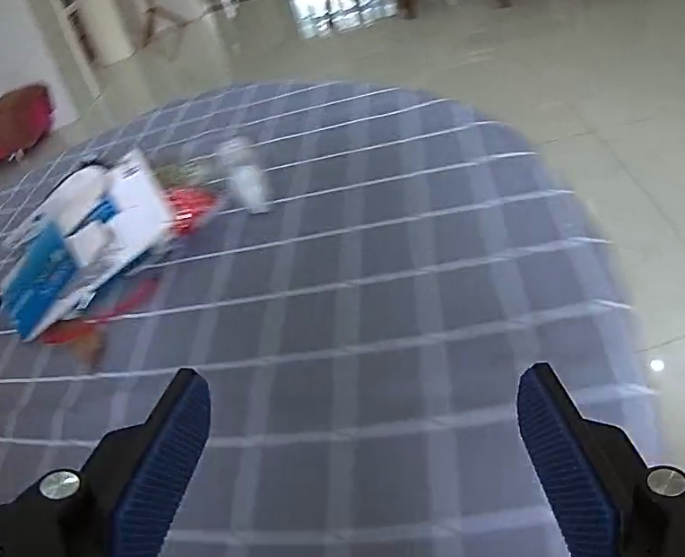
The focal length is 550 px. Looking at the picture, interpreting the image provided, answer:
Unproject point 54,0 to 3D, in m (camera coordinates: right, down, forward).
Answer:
(-1.823, -1.684, 2.780)

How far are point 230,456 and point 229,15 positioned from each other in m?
4.219

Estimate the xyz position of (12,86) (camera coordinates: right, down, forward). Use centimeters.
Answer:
(-199.3, -110.0, 272.8)

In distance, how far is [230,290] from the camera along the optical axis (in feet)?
0.789

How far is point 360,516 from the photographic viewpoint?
0.144 metres

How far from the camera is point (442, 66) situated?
6.716 feet

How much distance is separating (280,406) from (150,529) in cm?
10.1

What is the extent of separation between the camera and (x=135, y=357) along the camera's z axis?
22.4 cm

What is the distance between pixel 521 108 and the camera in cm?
167.2

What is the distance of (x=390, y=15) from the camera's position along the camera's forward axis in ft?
8.978

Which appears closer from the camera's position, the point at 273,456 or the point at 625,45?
the point at 273,456

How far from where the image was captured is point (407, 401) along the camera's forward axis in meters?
0.171

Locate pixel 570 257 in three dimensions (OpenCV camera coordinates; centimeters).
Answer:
(8.7, -0.7, 19.8)

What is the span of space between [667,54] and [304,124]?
1995 millimetres

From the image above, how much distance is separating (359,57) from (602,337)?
240.9 centimetres

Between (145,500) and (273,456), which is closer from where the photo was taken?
(145,500)

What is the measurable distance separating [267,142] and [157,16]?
4.379 metres

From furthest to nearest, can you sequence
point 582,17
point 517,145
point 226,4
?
point 226,4
point 582,17
point 517,145

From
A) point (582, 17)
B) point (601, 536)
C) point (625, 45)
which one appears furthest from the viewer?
point (582, 17)

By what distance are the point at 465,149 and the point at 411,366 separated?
13.9 centimetres

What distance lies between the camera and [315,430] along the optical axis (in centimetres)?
17.2

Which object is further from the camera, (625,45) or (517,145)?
(625,45)

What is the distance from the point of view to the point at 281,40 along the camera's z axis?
2.885 m
